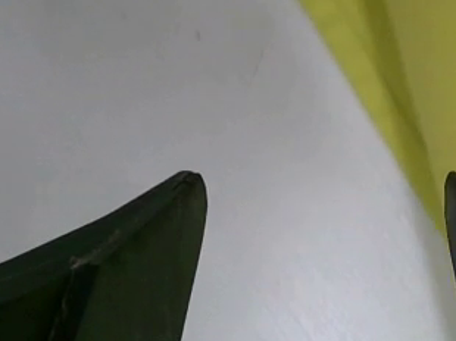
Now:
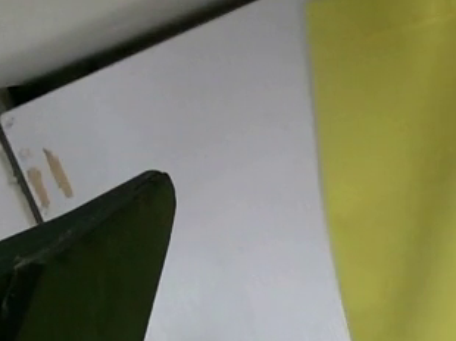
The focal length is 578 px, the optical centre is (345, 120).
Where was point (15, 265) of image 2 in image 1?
on the gripper
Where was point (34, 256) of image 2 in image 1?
on the gripper
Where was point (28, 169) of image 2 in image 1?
out of view
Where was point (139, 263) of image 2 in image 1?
on the gripper
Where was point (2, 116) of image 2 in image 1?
out of view
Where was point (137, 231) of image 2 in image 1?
on the gripper
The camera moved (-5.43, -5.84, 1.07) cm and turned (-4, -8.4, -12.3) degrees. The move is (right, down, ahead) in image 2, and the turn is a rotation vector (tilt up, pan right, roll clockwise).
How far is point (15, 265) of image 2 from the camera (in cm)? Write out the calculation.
Same point in image 1: it moves with the camera, so can't triangulate
Depth ≈ 8.5 cm
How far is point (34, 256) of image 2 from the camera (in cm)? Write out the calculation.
Same point in image 1: it moves with the camera, so can't triangulate
Depth ≈ 8.9 cm
